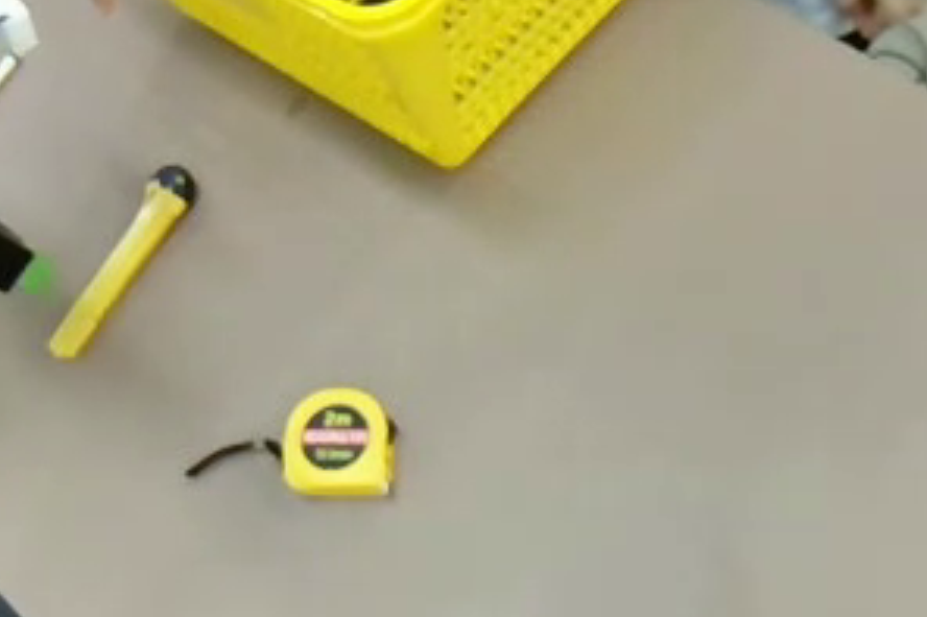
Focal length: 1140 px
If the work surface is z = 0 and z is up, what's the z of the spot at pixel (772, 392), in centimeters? 0.0 cm
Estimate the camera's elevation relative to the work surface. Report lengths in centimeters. 57.4 cm
